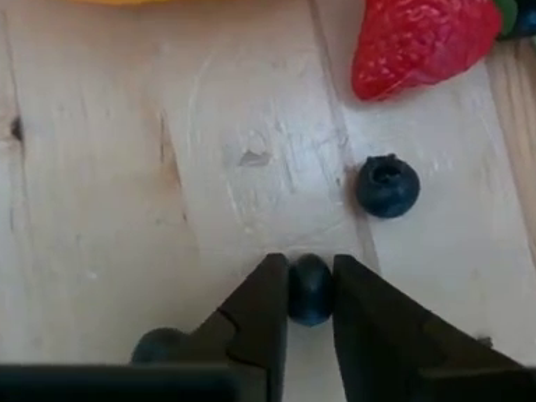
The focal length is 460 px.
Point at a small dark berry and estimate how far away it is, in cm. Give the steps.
Position in the image: (307, 289)
Edges: (311, 254), (311, 325)
Size in the image = 325 - 254 = 71 px
Real size ≈ 1.6 cm
Distance = focal length * real size / size in the image = 460 * 1.6 / 71 = 10.4 cm
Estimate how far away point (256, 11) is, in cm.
10.8
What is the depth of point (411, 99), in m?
0.115
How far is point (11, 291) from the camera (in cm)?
9.5
